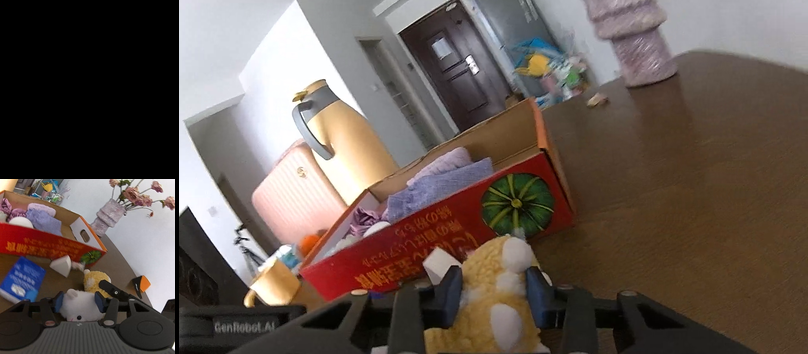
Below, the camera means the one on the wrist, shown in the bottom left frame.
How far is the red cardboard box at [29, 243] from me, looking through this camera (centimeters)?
15.2 cm, roughly.
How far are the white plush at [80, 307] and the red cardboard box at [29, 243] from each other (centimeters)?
Roughly 13.5 cm in a straight line.
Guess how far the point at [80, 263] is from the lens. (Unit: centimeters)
Looks like 25.5 cm.
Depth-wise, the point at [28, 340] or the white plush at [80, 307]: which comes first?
The point at [28, 340] is nearer.
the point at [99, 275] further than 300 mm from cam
no
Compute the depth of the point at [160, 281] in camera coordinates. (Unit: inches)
Looks like 18.5 in.
